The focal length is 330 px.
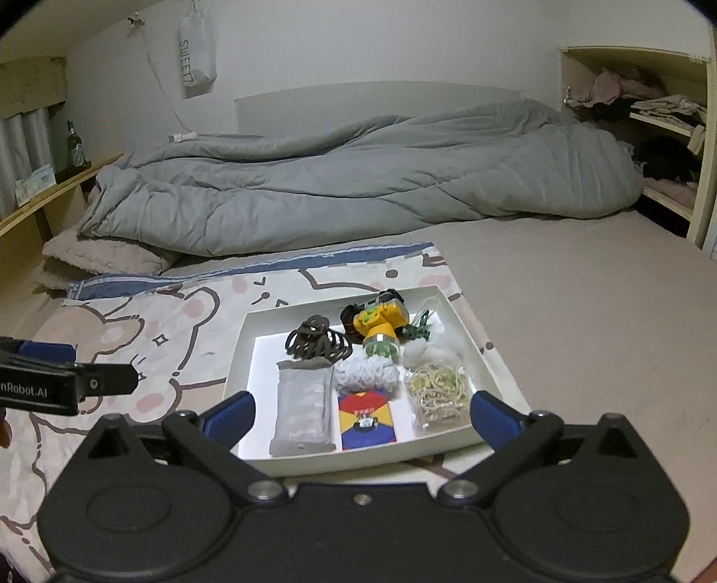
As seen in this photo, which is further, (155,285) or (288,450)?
(155,285)

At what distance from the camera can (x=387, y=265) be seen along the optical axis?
67.3 centimetres

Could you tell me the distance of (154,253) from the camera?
0.775m

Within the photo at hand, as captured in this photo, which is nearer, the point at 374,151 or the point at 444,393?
the point at 444,393

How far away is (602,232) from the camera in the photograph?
0.769m

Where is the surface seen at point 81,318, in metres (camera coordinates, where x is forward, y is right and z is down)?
(0.586, -0.682, 0.018)

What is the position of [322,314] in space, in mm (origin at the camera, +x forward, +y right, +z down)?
(536, -69, 5)

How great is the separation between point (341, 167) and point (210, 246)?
0.407 metres

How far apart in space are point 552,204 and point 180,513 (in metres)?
1.020

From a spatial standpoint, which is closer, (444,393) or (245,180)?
(444,393)

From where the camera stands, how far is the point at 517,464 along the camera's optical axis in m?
0.063

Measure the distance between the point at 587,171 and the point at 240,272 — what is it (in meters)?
1.038

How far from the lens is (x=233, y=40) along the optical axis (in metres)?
0.890

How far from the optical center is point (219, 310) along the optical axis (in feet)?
1.927

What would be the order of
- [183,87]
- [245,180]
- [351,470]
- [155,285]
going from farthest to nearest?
1. [183,87]
2. [245,180]
3. [155,285]
4. [351,470]

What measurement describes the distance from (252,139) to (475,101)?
35.11 inches

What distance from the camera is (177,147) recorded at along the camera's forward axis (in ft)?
2.894

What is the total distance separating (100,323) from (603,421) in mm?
845

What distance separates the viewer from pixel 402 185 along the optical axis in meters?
0.810

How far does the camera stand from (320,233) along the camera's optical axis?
2.620 feet

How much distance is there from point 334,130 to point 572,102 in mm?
1048

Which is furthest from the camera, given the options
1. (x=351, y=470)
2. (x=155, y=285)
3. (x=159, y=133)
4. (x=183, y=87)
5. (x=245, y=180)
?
(x=159, y=133)

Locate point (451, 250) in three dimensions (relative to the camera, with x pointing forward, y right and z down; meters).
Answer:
(0.735, 0.195, -0.137)
